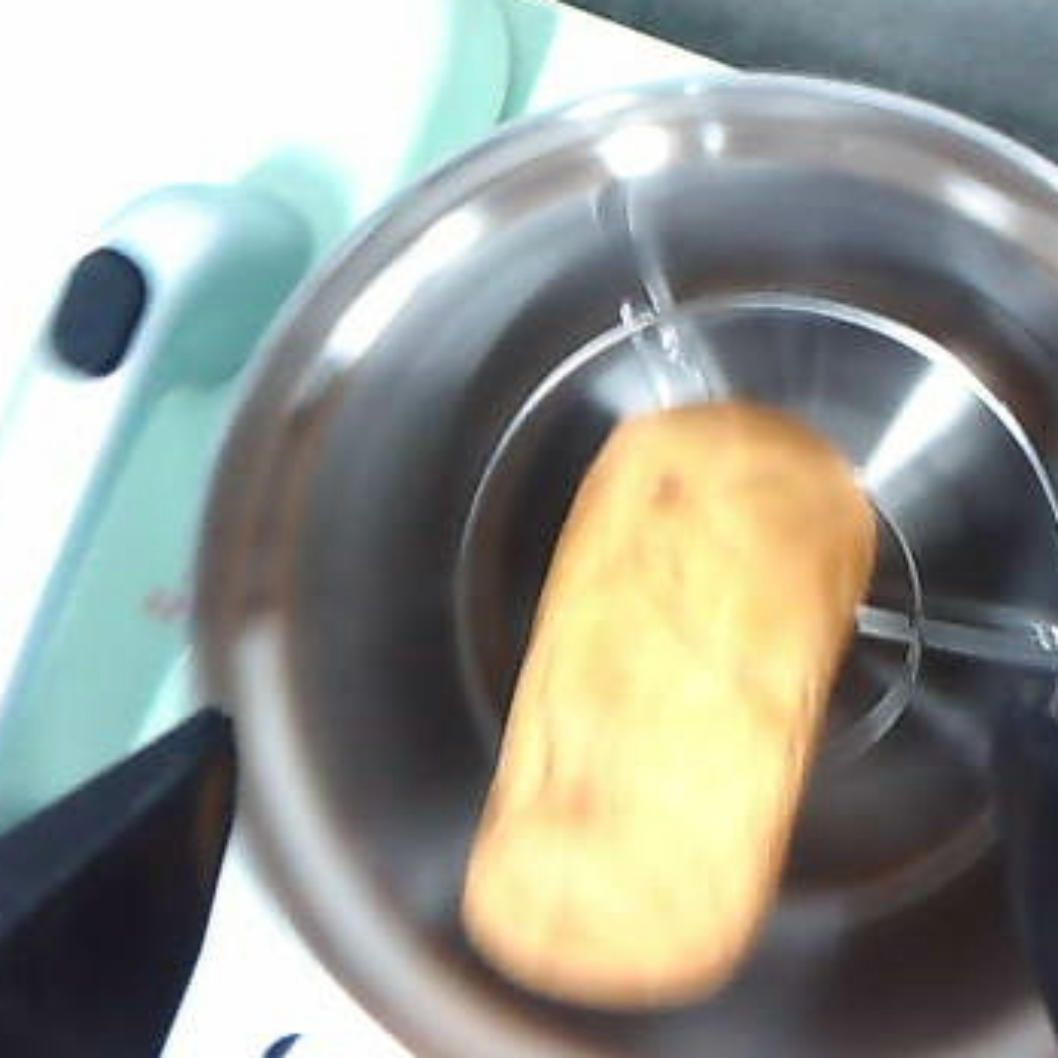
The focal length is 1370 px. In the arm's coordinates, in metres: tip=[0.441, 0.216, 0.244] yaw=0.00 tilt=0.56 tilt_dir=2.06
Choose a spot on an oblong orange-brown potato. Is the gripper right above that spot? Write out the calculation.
Oblong orange-brown potato: at (670, 694)
Where the gripper would land: (757, 694)
Gap right in the image ≈ -0.012 m
Gap up in the image ≈ -0.001 m
Image right, in the arm's axes = (cos(yaw), sin(yaw)) = (cos(0.00), sin(0.00)) = (1.000, 0.000)
Image up, in the arm's axes = (-sin(yaw), cos(yaw)) = (0.000, 1.000)
Move = gap right × image right + gap up × image up = -0.012 × (1.000, 0.000) + (-0.001) × (0.000, 1.000) = (-0.012, -0.001) m
New position = tip + move = (0.441, 0.216) + (-0.012, -0.001) = (0.429, 0.215) m
Length of the move = √((-0.012)² + (-0.001)²) = 0.012 m
Lined up (within 0.02 m)? 0.012 < 0.02, so yes
